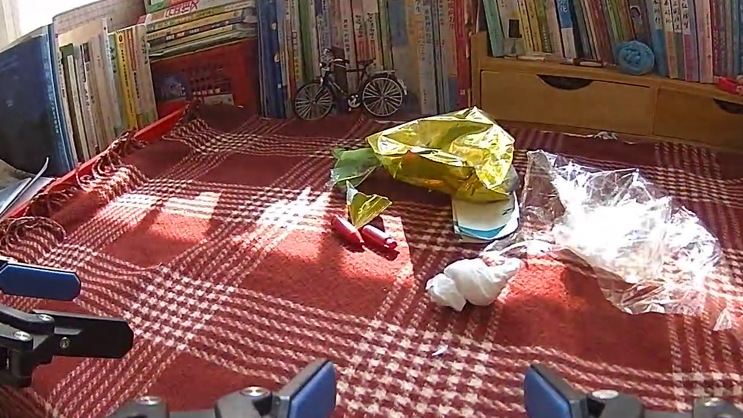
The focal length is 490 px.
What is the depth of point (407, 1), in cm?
65.4
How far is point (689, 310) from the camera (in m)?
0.316
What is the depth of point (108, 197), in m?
0.514
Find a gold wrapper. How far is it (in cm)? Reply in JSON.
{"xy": [413, 156], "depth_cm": 43.5}
